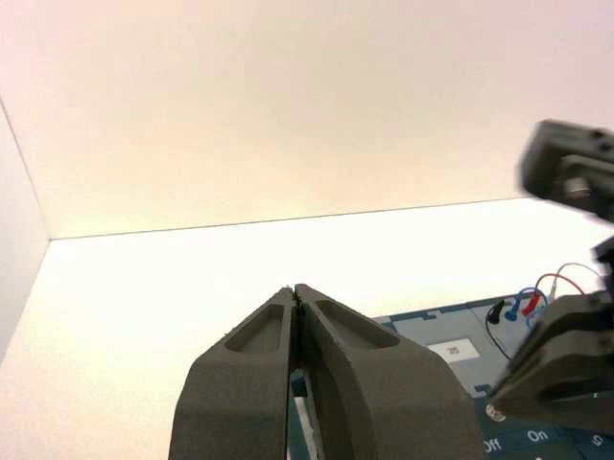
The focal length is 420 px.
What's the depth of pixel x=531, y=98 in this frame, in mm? 742 millimetres.
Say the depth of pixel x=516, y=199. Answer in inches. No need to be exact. 34 inches.
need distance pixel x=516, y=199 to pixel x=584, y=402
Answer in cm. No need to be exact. 71 centimetres.
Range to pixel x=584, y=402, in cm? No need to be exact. 23 centimetres.
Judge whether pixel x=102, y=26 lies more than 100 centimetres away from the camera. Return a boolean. False
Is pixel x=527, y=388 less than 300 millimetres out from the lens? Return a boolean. True
